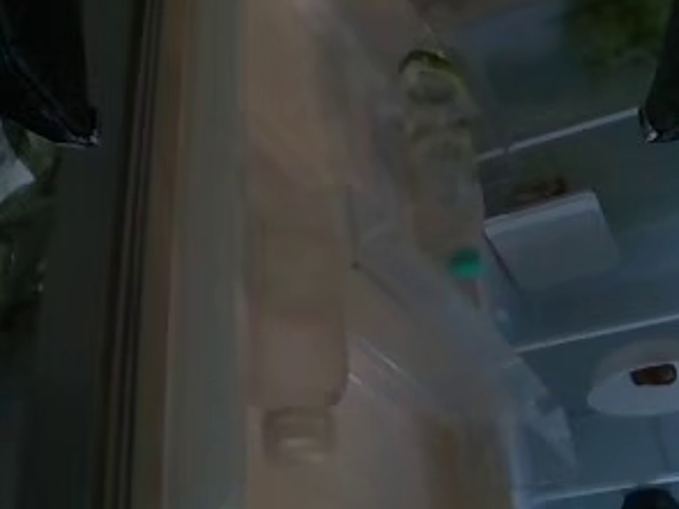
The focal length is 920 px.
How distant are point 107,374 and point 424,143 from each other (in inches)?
19.82

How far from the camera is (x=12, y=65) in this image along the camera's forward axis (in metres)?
0.09

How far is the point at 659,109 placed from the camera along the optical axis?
0.12 m

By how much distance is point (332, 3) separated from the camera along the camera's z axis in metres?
0.79

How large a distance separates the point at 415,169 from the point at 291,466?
405 millimetres

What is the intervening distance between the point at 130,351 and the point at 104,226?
0.253ft

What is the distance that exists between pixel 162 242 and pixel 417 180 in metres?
0.41

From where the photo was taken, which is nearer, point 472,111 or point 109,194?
point 109,194

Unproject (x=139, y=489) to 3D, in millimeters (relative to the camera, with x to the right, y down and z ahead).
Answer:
(-100, 117, 455)

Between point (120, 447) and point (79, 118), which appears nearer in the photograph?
point (79, 118)

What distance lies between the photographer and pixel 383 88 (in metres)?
0.88

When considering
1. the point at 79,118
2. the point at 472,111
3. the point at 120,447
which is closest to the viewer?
the point at 79,118

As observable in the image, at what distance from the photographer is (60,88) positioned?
97 mm

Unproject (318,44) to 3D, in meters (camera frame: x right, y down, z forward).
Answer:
(-0.017, -0.179, 0.779)

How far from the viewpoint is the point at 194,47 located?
0.60 metres

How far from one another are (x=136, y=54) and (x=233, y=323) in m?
0.19

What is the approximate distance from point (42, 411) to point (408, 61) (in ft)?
1.66

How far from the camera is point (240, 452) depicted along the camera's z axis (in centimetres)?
47.7

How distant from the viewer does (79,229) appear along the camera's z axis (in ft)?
1.72

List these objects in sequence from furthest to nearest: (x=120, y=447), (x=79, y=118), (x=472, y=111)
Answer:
1. (x=472, y=111)
2. (x=120, y=447)
3. (x=79, y=118)

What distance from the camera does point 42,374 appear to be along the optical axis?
0.49 m

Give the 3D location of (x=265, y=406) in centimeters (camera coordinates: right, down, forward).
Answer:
(-4.3, 8.9, 54.2)
